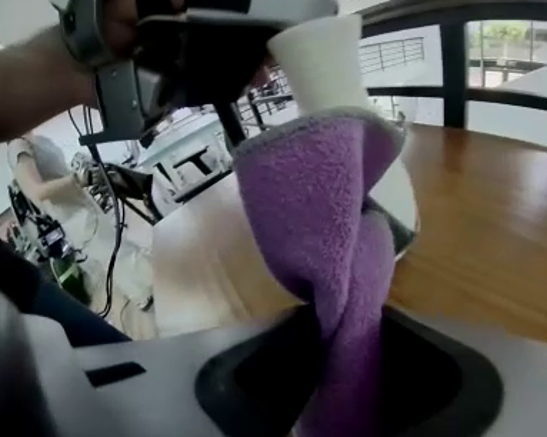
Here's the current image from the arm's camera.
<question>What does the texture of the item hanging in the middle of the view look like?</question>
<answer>It looks soft and fuzzy, with a short fleecy pile.</answer>
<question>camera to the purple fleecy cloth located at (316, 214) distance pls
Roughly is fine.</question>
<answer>That's 9 centimeters.</answer>
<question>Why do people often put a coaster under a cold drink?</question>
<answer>A coaster catches the moisture that drips down the glass, so it doesn't mark the furniture.</answer>
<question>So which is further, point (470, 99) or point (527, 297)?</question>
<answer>Point (470, 99), it's more distant.</answer>
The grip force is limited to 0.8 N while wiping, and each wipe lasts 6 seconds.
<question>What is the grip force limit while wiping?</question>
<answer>The grip force limit is 0.8 N.</answer>
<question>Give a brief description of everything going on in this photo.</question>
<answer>A fuzzy purple cloth hangs in front of the camera, next to a white tapered object like a cup, with a wooden table behind. An arm and some dark equipment reach in from the upper left. In the bright background there are a person, cables, more equipment and dark railings.</answer>
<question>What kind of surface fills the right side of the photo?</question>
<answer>A brown wooden tabletop</answer>
